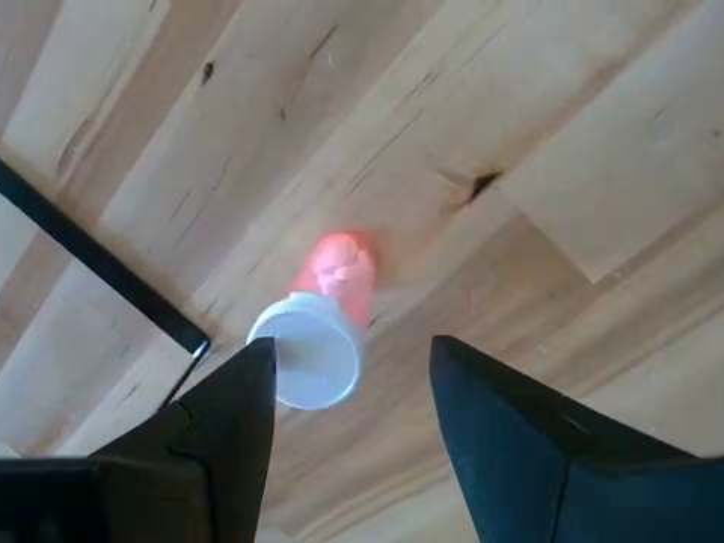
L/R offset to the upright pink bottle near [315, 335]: Left 10 mm
